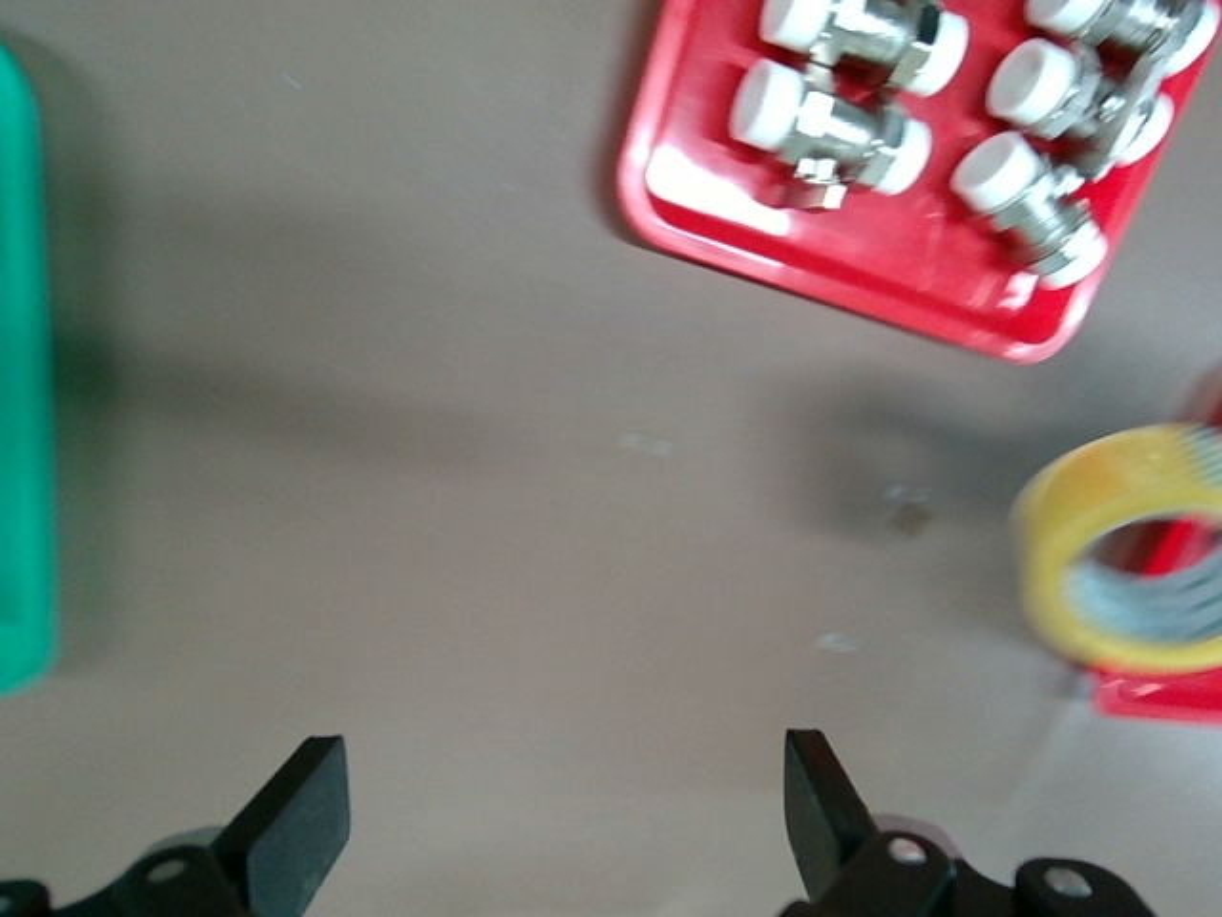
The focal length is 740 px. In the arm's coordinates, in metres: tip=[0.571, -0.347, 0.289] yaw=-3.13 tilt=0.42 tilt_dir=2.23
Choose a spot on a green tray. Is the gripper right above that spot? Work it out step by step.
Green tray: at (27, 425)
Going straight down, the gripper lands at: (461, 373)
Offset right in the picture ≈ -0.206 m
Offset up in the picture ≈ 0.004 m
Picture right, in the arm's axes = (cos(yaw), sin(yaw)) = (cos(-3.13), sin(-3.13)) = (-1.000, -0.012)
Picture up, in the arm's axes = (-sin(yaw), cos(yaw)) = (0.012, -1.000)
Move = offset right × picture right + offset up × picture up = -0.206 × (-1.000, -0.012) + 0.004 × (0.012, -1.000) = (0.206, -0.002) m
Goal = tip + move = (0.571, -0.347) + (0.206, -0.002) = (0.777, -0.349) m
Length of the move = √(0.206² + (-0.002)²) = 0.206 m
Lined up (within 0.02 m)? 0.206 ≥ 0.02, so no
